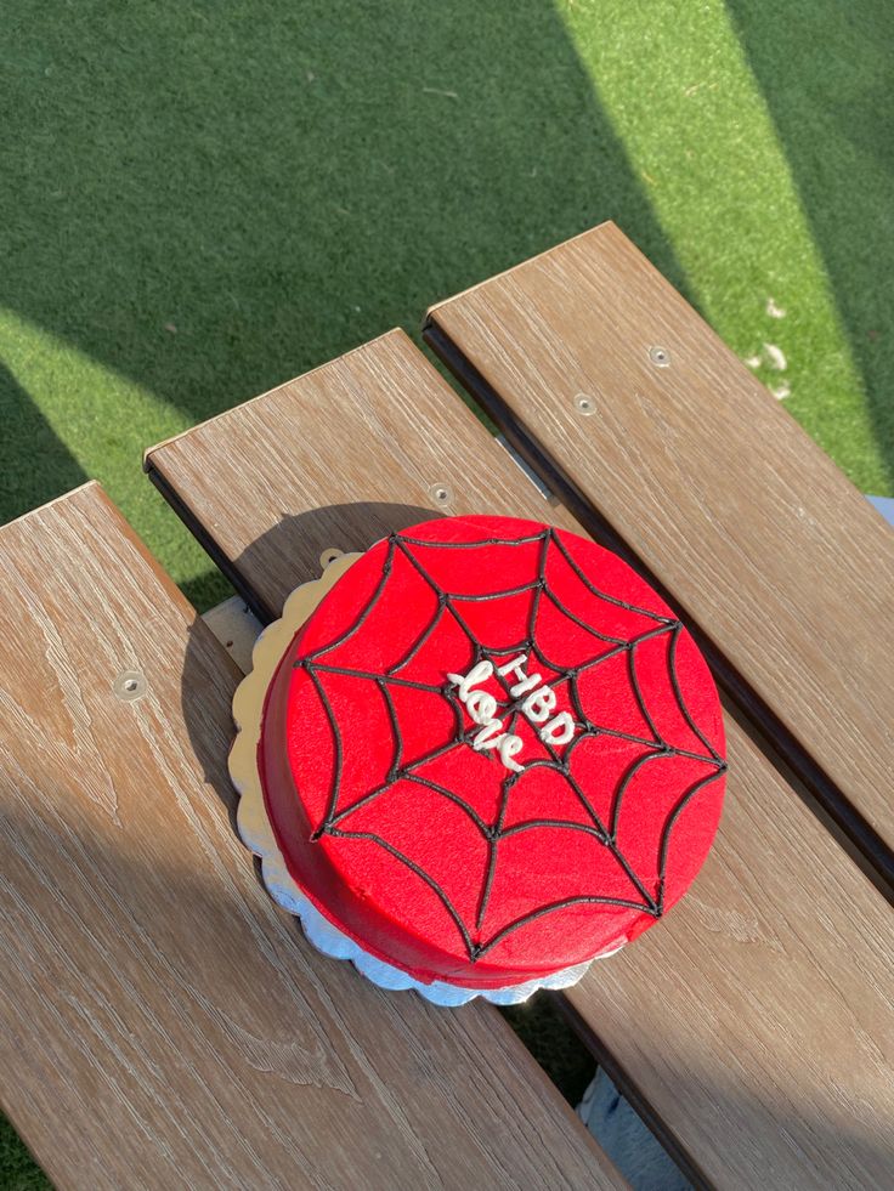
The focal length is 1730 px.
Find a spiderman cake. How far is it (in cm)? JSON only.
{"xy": [479, 756], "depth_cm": 69.1}
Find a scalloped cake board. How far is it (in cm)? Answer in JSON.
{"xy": [266, 838], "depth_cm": 74.6}
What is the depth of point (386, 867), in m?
0.683
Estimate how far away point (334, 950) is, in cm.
73.3
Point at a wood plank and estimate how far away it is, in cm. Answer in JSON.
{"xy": [335, 470], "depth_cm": 83.7}
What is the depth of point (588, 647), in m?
0.724
